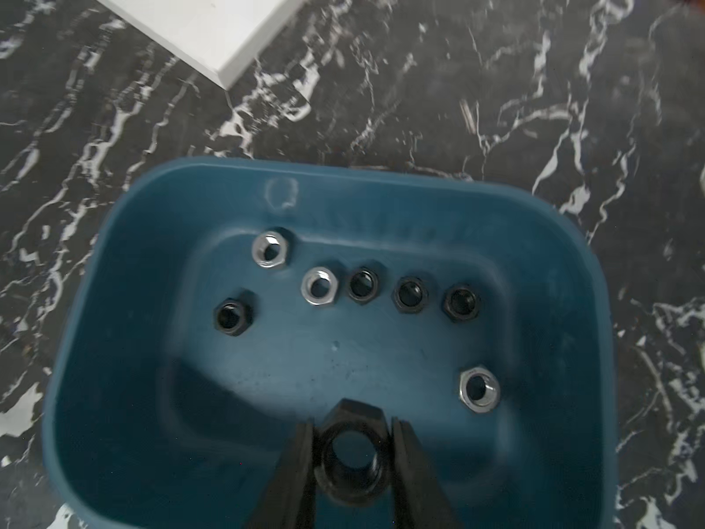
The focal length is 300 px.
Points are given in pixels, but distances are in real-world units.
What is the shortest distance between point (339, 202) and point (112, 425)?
16.5 cm

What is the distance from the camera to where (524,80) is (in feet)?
0.758

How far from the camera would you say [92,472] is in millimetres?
137

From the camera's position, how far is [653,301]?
18.7cm

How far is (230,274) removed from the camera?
0.683ft

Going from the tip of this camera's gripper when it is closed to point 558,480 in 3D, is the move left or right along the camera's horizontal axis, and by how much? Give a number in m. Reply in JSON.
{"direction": "right", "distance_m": 0.094}

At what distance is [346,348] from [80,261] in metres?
0.210

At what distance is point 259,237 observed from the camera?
20.0 cm

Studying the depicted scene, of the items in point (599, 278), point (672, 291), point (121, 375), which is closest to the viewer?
point (599, 278)

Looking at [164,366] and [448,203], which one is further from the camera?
[164,366]

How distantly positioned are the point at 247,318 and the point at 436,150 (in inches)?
6.94

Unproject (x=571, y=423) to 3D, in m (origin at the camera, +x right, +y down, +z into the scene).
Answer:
(0.099, 0.067, 0.133)

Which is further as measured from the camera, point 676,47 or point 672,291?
point 676,47

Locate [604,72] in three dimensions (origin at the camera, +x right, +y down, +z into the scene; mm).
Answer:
(193, -137, 228)

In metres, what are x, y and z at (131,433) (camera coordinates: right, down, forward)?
(-0.123, 0.087, 0.164)

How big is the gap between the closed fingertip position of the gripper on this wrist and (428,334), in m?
0.107

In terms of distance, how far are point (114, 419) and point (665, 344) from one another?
0.323 metres

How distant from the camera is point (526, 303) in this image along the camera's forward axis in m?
0.175

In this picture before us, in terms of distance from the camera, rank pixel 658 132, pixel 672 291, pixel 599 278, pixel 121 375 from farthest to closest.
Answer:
1. pixel 658 132
2. pixel 672 291
3. pixel 121 375
4. pixel 599 278

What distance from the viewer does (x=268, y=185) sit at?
168 millimetres

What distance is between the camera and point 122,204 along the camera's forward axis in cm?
15.6

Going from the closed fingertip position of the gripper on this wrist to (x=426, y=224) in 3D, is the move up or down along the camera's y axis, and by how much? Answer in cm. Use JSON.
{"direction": "up", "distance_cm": 7.4}

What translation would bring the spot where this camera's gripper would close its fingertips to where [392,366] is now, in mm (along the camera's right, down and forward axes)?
(24, 9, 93)

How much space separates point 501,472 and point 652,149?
0.759 ft

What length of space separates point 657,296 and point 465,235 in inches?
5.18

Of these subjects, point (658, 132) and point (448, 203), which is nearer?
point (448, 203)

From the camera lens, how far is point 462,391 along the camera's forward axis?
0.562ft
